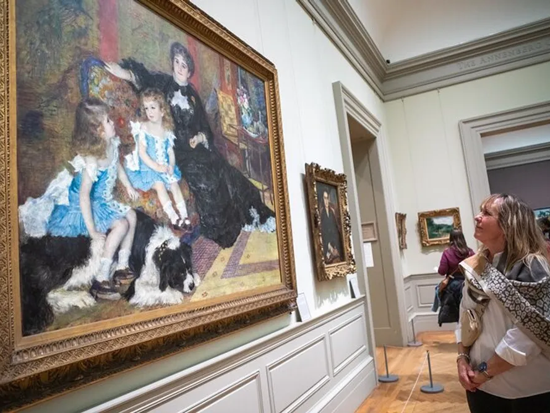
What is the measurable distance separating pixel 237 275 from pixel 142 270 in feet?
3.15

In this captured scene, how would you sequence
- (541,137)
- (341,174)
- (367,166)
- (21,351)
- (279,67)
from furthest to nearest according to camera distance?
(541,137)
(367,166)
(341,174)
(279,67)
(21,351)

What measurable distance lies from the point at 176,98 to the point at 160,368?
5.73ft

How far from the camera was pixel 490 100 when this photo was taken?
9170mm

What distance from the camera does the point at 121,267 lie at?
86.8 inches

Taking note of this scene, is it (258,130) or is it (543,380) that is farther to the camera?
(258,130)

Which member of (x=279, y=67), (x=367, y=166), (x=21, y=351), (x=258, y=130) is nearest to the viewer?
(x=21, y=351)

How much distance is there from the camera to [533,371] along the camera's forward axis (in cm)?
226

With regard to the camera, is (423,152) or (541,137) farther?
(541,137)

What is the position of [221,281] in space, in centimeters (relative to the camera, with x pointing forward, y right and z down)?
(297, -39, 54)

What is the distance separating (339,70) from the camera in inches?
270

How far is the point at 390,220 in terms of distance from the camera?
848 cm

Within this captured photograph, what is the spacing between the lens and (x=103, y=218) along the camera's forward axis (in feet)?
7.04

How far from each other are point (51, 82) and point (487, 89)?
31.1 feet

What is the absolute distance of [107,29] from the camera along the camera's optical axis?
2396mm

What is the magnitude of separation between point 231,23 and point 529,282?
3.12 meters

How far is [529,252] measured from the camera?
7.68ft

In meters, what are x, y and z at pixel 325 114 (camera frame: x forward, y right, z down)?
(5.84, 0.71, -1.30)

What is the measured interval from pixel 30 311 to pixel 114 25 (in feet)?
5.51

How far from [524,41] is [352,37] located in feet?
13.8

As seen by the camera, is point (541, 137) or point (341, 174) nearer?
point (341, 174)

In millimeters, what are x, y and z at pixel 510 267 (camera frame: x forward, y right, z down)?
(2382, 1369, 356)

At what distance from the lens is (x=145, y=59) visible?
2.63 meters
